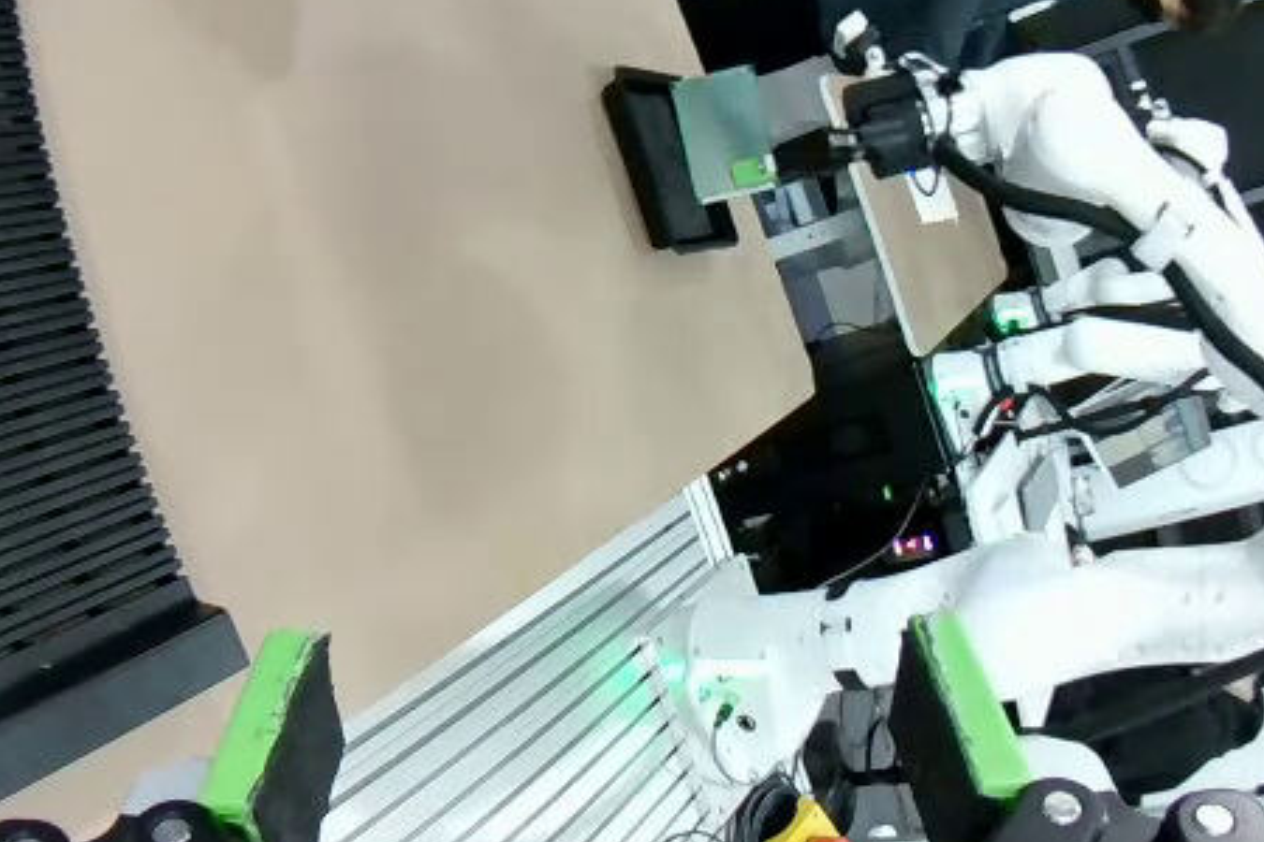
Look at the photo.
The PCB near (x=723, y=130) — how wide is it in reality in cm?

8.1 cm

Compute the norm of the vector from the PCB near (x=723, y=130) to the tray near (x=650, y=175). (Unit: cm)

8.8 cm

